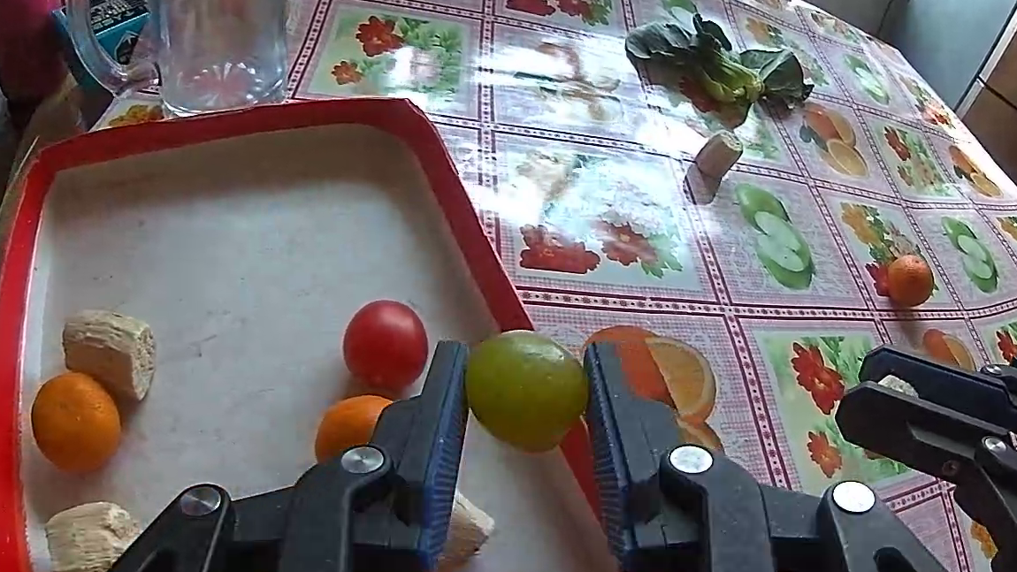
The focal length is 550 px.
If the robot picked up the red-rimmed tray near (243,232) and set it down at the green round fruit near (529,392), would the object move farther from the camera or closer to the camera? closer
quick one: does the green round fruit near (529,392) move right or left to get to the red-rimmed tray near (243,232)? left
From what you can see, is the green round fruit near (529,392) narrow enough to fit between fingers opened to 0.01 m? no
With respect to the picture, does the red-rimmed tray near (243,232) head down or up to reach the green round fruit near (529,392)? down
